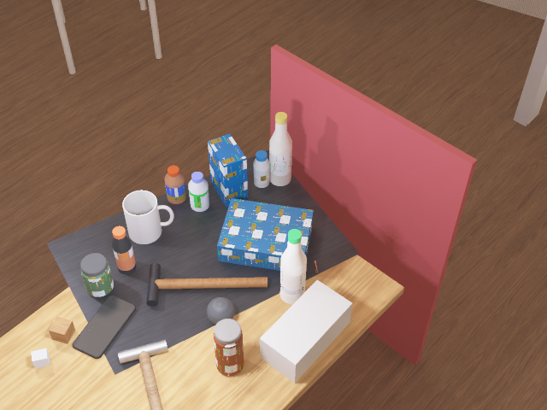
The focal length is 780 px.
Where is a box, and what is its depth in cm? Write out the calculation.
Position in the image: (227, 169)
Opposite edges: (225, 135), (231, 197)
Span in pixels = sqrt((231 - 225)^2 + (197 - 135)^2) = 62 px
Actual span ≈ 16.3 cm
Distance from the camera = focal length * actual span / span in pixels = 780 * 16.3 / 62 = 205.1 cm
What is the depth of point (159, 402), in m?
1.67
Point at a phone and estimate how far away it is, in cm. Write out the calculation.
Position in the image: (103, 326)
Opposite edges: (84, 353), (124, 299)
Span in pixels = sqrt((124 - 84)^2 + (353 - 299)^2) = 67 px
Actual span ≈ 15.9 cm
Distance from the camera = focal length * actual span / span in pixels = 780 * 15.9 / 67 = 185.1 cm
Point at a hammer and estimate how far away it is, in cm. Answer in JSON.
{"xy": [195, 284], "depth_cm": 187.4}
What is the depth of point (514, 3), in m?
3.65
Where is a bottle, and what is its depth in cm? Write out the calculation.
Position in the image: (280, 152)
Opposite edges: (269, 149), (291, 149)
Span in pixels = 291 - 269 = 22 px
Actual span ≈ 5.8 cm
Distance from the camera = focal length * actual span / span in pixels = 780 * 5.8 / 22 = 205.6 cm
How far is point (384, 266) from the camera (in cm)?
223.9
